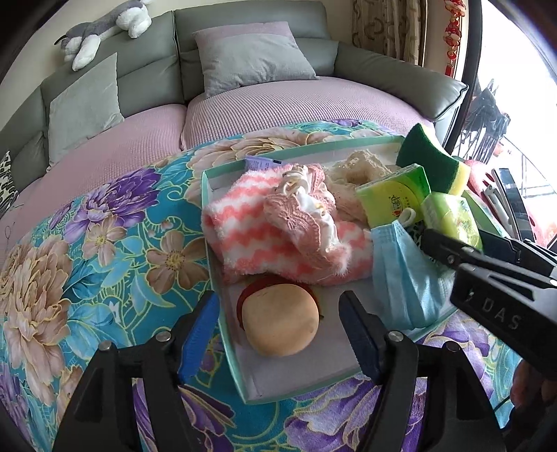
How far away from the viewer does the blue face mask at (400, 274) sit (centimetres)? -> ~12 centimetres.
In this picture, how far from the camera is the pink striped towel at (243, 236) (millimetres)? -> ~140 millimetres.
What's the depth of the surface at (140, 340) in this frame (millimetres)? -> ~142 millimetres.
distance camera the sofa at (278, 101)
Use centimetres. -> ~45 centimetres.
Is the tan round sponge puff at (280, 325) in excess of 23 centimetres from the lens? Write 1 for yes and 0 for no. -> 0
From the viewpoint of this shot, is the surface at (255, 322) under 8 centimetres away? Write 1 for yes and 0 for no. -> 0
